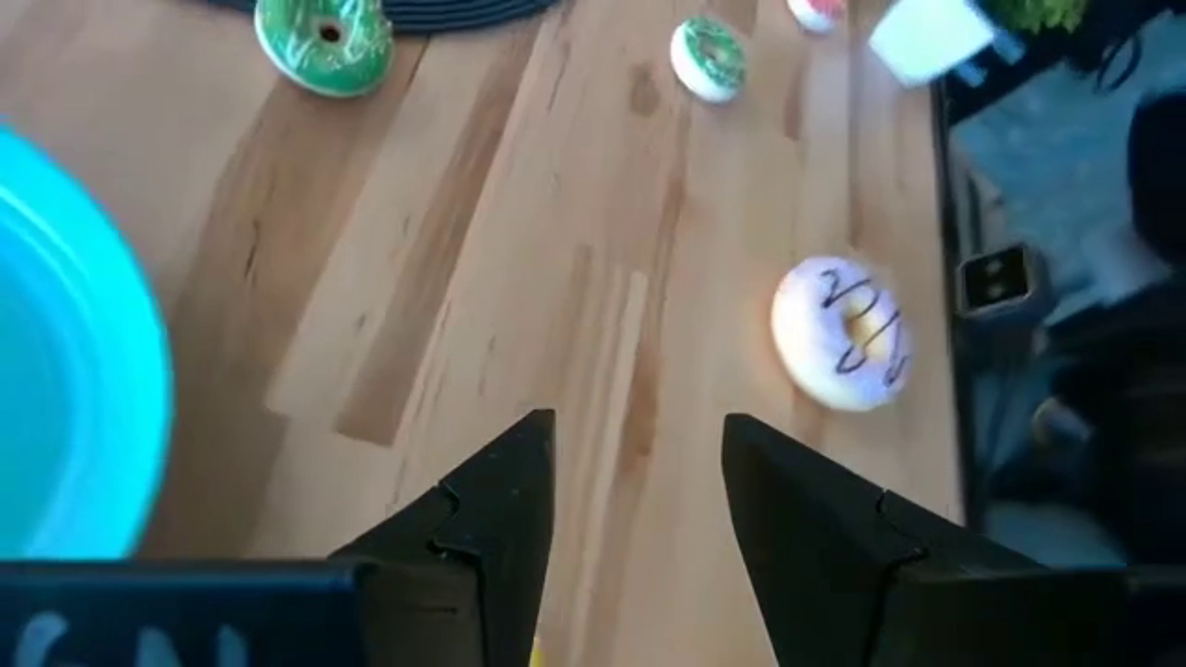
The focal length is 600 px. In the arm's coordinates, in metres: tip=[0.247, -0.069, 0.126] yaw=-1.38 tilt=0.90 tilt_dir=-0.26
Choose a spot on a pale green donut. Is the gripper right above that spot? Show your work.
Pale green donut: pixel (327, 43)
Spot straight below the gripper: (451, 526)
Offset right in the image ≈ -0.075 m
Offset up in the image ≈ 0.168 m
Image right, in the arm's axes = (cos(yaw), sin(yaw)) = (cos(-1.38), sin(-1.38)) = (0.190, -0.982)
Image up, in the arm's axes = (-sin(yaw), cos(yaw)) = (0.982, 0.190)
Move = offset right × image right + offset up × image up = -0.075 × (0.190, -0.982) + 0.168 × (0.982, 0.190) = (0.151, 0.106) m
Target = tip + move = (0.247, -0.069) + (0.151, 0.106) = (0.398, 0.037) m
Distance to move = √(0.151² + 0.106²) = 0.184 m
Lined up (within 0.02 m)? 0.184 ≥ 0.02, so no
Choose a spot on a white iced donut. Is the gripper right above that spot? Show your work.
White iced donut: pixel (842, 336)
Spot straight below the gripper: (451, 526)
Offset right in the image ≈ 0.178 m
Offset up in the image ≈ 0.098 m
Image right, in the arm's axes = (cos(yaw), sin(yaw)) = (cos(-1.38), sin(-1.38)) = (0.190, -0.982)
Image up, in the arm's axes = (-sin(yaw), cos(yaw)) = (0.982, 0.190)
Move = offset right × image right + offset up × image up = 0.178 × (0.190, -0.982) + 0.098 × (0.982, 0.190) = (0.130, -0.156) m
Target = tip + move = (0.247, -0.069) + (0.130, -0.156) = (0.377, -0.225) m
Distance to move = √(0.130² + (-0.156)²) = 0.203 m
Lined up (within 0.02 m)? 0.203 ≥ 0.02, so no
